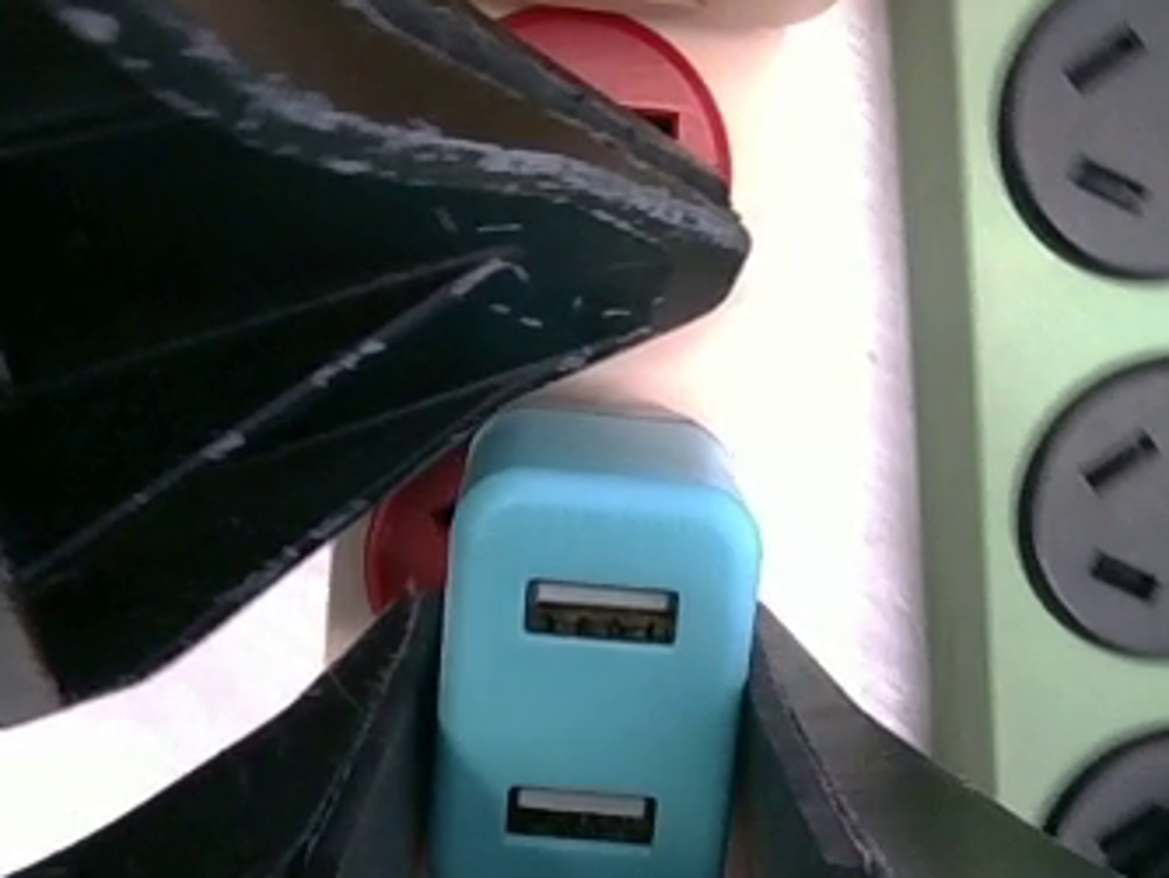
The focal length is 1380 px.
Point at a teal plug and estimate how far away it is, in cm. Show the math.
Position in the image: (603, 596)
Edge pixels: (444, 657), (743, 684)
Size in the image = √((743 - 444)² + (684 - 657)²) = 300 px
Physical size ≈ 2.6 cm
Distance = focal length · physical size / size in the image = 1380 · 2.6 / 300 = 12.0 cm
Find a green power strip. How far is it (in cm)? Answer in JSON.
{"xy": [1121, 19], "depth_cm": 15.0}
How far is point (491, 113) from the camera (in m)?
0.10
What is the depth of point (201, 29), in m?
0.07
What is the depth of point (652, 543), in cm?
11.6
